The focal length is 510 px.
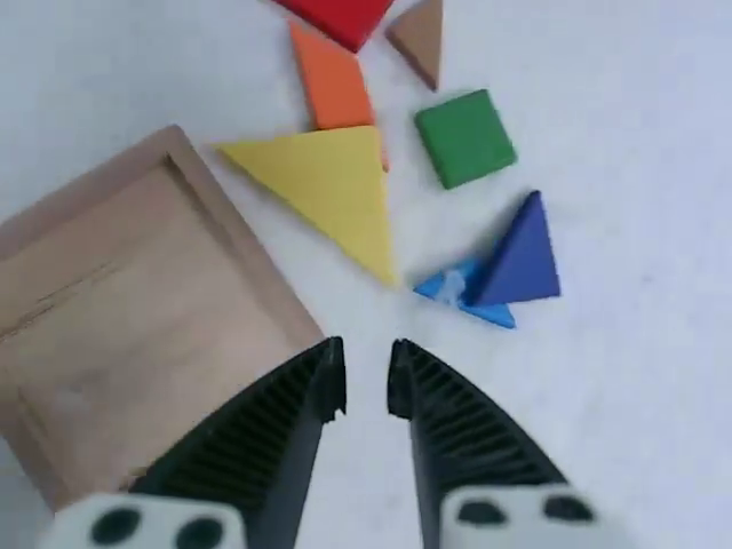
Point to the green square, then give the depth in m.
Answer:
(466, 137), 0.225 m

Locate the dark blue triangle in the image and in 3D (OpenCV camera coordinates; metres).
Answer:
[520,257], at (0.061, -0.007, 0.219)

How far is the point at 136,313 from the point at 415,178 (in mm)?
130

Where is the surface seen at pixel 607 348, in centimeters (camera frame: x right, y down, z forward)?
(10.3, 3.3, 23.3)

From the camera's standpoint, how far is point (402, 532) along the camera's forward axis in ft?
0.707

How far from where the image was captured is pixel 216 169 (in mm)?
218

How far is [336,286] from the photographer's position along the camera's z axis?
22.0cm

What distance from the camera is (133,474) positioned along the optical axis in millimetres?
203

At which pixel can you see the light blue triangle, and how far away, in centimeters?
(458, 292), 22.4 centimeters

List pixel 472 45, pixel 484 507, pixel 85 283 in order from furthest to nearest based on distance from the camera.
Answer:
pixel 472 45 > pixel 85 283 > pixel 484 507

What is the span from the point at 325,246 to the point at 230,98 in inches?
2.96

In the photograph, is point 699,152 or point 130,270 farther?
point 699,152

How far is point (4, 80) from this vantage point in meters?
0.210

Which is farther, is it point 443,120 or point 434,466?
point 443,120

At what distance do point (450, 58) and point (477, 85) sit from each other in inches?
0.69

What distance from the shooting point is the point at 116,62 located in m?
0.217

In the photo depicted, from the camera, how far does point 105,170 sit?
21.2 cm

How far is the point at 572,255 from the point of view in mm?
235

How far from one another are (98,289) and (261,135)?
91 mm

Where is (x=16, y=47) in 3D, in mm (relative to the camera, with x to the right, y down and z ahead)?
(-150, -94, 212)
